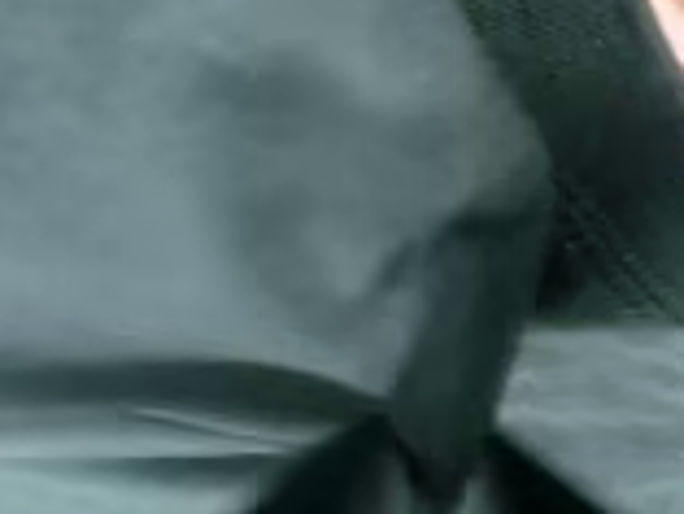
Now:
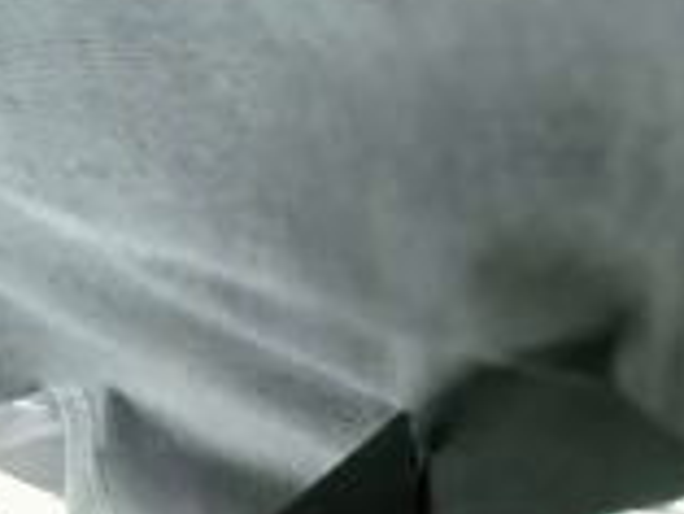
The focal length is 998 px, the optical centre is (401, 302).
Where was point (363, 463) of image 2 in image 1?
on the gripper
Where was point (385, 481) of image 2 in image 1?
on the gripper
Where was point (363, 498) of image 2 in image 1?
on the gripper
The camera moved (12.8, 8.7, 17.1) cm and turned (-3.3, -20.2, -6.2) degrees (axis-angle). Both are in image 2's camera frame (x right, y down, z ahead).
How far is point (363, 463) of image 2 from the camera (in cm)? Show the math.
In image 1: it moves with the camera, so can't triangulate
Estimated depth ≈ 13.8 cm
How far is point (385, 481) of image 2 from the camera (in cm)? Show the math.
In image 1: it moves with the camera, so can't triangulate
Estimated depth ≈ 13.2 cm
